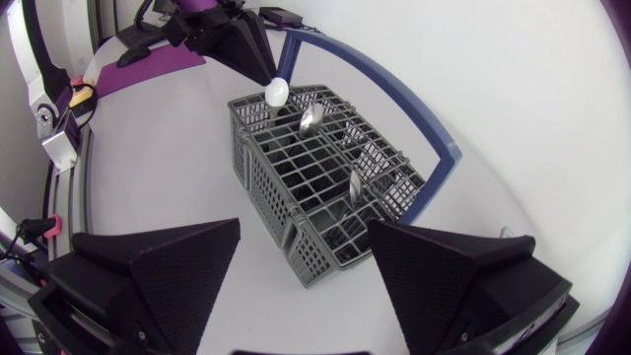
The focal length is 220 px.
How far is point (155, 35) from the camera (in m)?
0.593
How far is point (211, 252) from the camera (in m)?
0.072
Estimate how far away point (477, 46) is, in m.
0.432
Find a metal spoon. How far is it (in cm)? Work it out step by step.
Position in the image: (314, 113)
Edge pixels: (308, 135), (314, 104)
Span in the image = √((314 - 308)² + (135 - 104)²) = 32 px
Physical span ≈ 3.1 cm
Depth = focal length × physical span / span in the image = 220 × 3.1 / 32 = 21.3 cm
